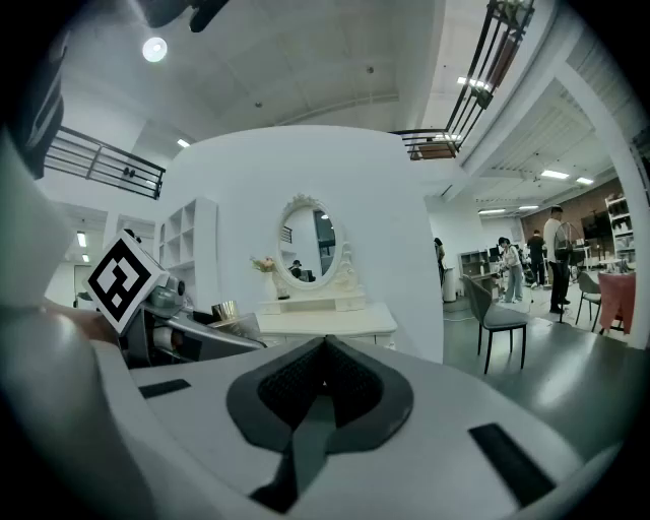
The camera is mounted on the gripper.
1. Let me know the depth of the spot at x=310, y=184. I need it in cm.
About 115 centimetres.
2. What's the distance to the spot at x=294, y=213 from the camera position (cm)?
I'd say 118 centimetres.
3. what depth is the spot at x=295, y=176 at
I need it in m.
The depth is 1.20 metres.
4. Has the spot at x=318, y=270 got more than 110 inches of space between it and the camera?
nope
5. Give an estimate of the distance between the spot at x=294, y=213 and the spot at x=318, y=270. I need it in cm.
It comes to 49 centimetres.
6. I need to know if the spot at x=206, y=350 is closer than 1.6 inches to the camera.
nope
